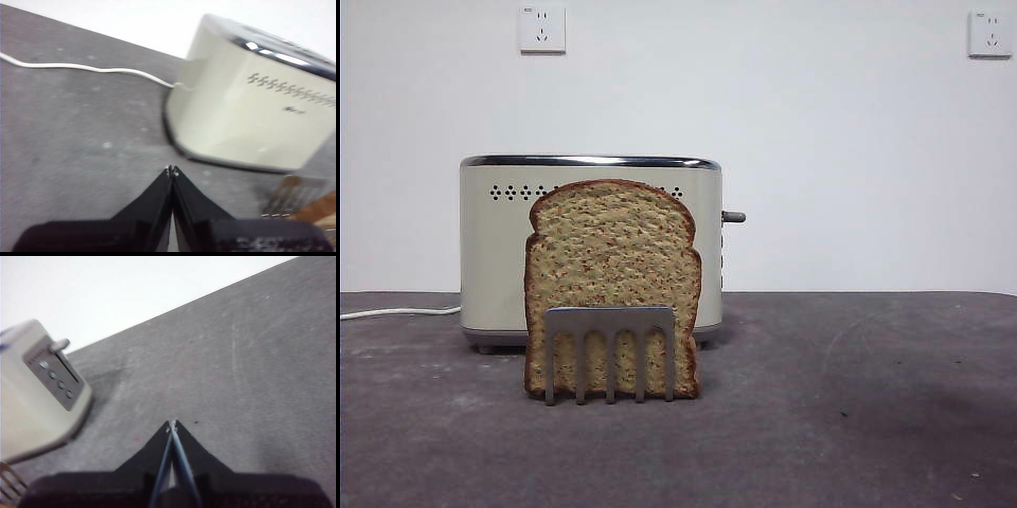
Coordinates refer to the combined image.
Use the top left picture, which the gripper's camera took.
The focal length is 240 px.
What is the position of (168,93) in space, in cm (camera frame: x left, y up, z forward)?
(0.8, 7.1, 51.1)

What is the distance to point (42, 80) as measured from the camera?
387mm

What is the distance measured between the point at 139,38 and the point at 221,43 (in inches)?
19.84

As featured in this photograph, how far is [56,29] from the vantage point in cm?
58.6

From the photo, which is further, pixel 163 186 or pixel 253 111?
pixel 253 111

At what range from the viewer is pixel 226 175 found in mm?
350

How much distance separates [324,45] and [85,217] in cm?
92.8

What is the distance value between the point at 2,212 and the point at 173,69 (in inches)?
20.51

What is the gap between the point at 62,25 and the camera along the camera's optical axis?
0.631 m

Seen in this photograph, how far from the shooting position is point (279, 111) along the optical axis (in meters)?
0.301

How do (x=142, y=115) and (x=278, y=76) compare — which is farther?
(x=142, y=115)

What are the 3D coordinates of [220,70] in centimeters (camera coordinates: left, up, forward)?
(-5.6, 6.4, 27.5)

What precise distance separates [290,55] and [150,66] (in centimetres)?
39.8

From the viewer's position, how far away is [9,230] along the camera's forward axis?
193 millimetres

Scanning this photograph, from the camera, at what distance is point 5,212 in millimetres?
203

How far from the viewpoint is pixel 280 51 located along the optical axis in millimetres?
258

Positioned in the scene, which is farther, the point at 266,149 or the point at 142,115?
the point at 142,115

